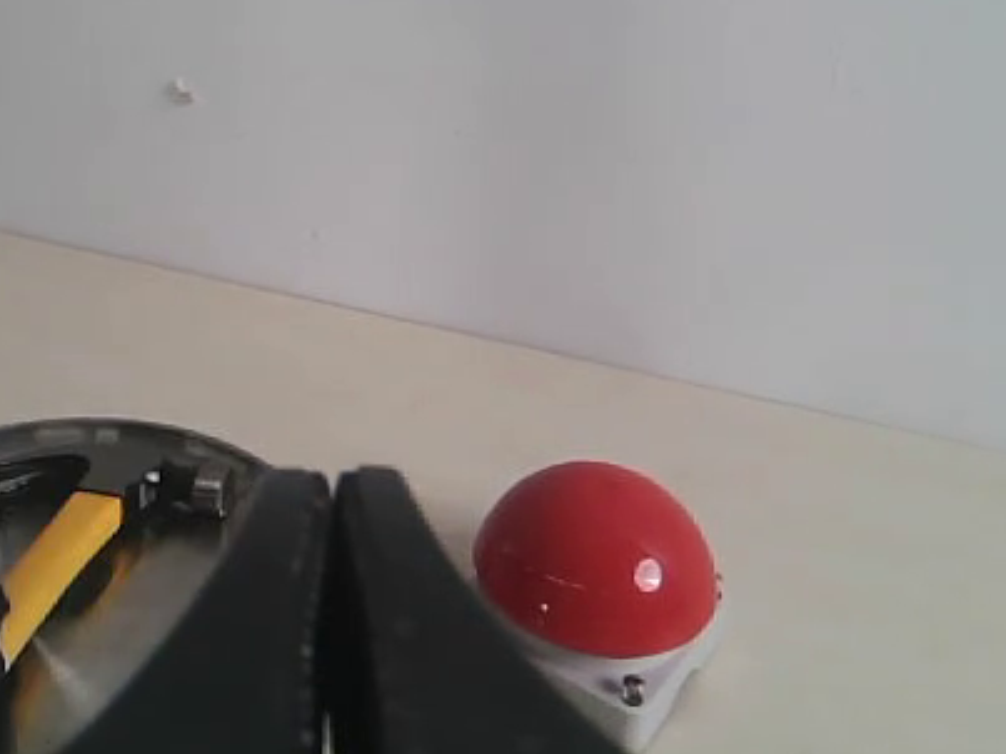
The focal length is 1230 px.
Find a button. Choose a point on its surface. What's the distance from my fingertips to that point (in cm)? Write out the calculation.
Where the fingertips would meet: at (341, 557), depth ≈ 12.0 cm
Button: at (597, 567), depth ≈ 45.0 cm
Ahead = object depth - fingertip depth = 45.0 - 12.0 = 33.0 cm
Right of the fingertips ≈ 9.8 cm
Down from the fingertips ≈ 9.6 cm
Distance = sqrt(ahead^2 + right^2 + down^2) = sqrt(33.0^2 + 9.8^2 + 9.6^2) = 35.7 cm
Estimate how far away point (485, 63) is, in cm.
64.5
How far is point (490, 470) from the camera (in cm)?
60.9
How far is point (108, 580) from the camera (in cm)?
52.8
